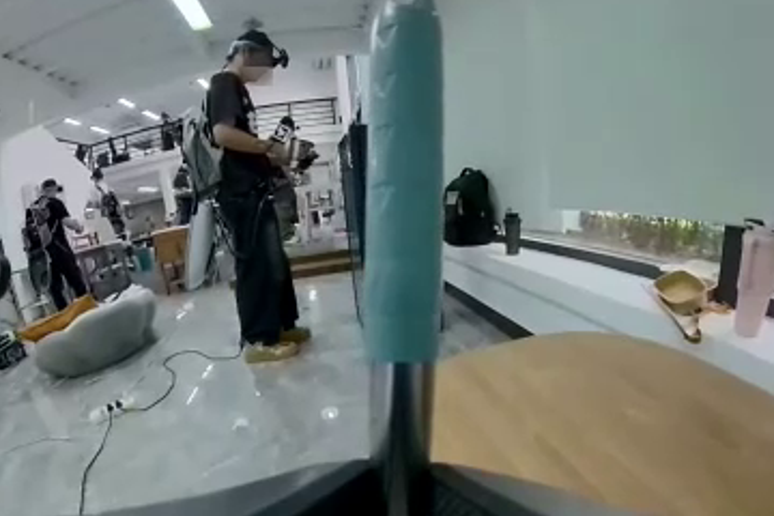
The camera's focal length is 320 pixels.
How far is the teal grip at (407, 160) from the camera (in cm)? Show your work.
Actual size ≈ 1.9 cm
Endpoints: (368, 160), (441, 160)
Size in pixels = 441 - 368 = 73 px
Distance = focal length × actual size / size in pixels = 320 × 1.9 / 73 = 8.3 cm
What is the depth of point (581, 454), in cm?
28.6
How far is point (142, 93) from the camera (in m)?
3.154
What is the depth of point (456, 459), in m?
0.308
